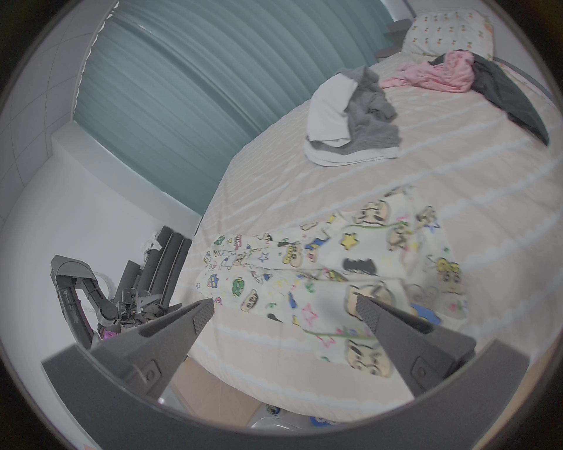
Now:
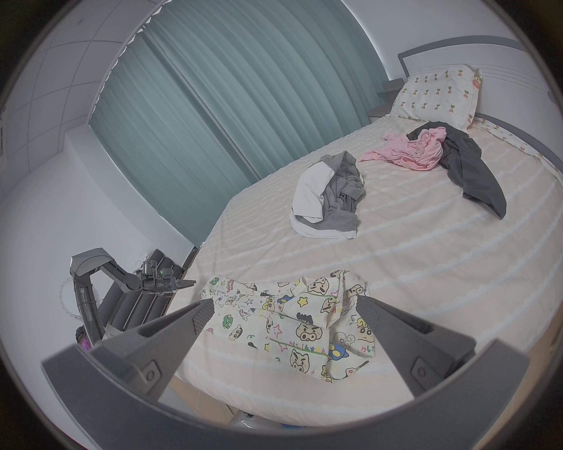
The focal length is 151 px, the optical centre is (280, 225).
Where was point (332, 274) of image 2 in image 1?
[388, 194]
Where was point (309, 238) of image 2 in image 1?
[335, 168]
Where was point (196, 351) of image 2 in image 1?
[205, 329]
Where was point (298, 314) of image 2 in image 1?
[346, 261]
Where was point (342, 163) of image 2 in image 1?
[364, 77]
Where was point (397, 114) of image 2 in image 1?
[410, 50]
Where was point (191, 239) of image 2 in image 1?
[196, 209]
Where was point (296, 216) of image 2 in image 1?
[313, 143]
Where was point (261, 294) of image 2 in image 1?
[279, 244]
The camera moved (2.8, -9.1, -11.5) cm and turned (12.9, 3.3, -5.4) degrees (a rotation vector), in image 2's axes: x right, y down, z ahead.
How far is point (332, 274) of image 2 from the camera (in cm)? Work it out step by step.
Same point in image 1: (388, 194)
Lens distortion: too large to triangulate
Estimated depth ≈ 30.3 cm
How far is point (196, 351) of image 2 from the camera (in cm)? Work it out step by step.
Same point in image 1: (205, 329)
Lens distortion: too large to triangulate
Estimated depth ≈ 36.7 cm
